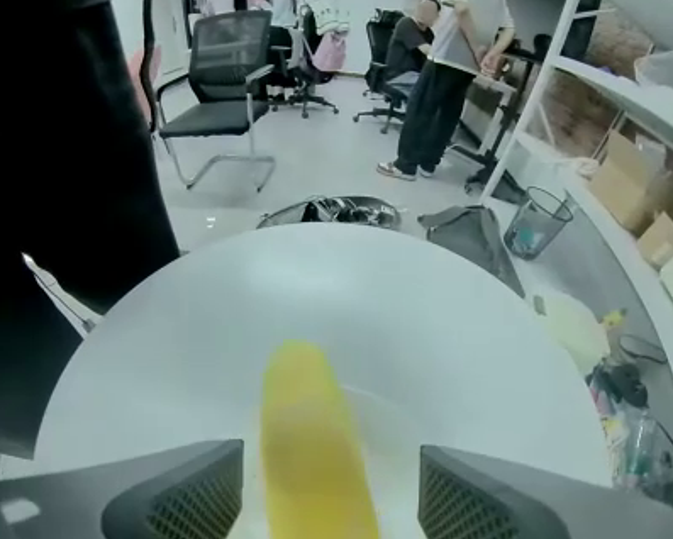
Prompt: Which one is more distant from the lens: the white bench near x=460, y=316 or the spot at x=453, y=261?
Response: the spot at x=453, y=261

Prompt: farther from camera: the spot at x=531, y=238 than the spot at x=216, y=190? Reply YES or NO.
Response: NO

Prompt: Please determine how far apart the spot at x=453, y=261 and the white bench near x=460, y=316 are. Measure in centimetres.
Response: 6.3 cm

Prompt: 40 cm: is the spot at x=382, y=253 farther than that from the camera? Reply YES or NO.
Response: NO

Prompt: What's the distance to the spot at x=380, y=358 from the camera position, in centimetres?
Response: 19.1 cm

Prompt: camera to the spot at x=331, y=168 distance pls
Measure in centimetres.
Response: 172.3 cm

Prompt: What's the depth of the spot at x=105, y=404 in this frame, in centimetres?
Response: 13.2 cm

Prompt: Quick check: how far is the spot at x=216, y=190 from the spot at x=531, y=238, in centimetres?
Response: 165.0 cm

